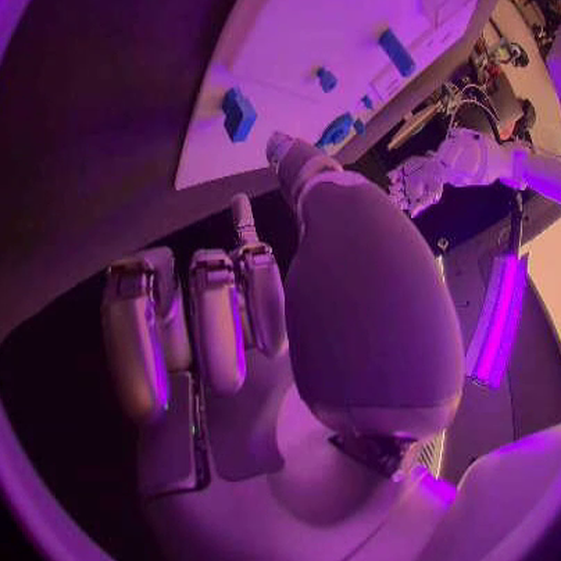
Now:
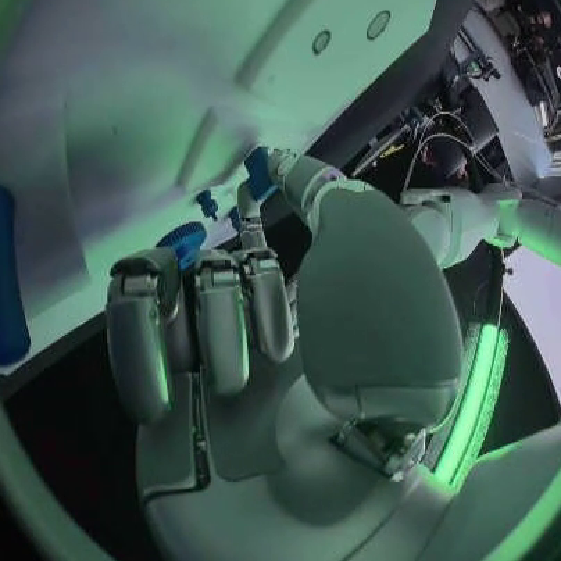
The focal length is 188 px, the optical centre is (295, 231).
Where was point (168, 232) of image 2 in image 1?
[343, 112]
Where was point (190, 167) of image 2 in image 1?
[382, 75]
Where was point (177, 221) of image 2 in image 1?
[350, 107]
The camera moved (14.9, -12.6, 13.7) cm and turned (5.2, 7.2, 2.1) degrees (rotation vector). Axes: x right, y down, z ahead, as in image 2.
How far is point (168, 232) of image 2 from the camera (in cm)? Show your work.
Same point in image 1: (343, 112)
Lens distortion: too large to triangulate
Estimated depth ≈ 14.6 cm
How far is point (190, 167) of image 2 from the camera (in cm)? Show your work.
Same point in image 1: (382, 75)
Lens distortion: too large to triangulate
Estimated depth ≈ 9.9 cm
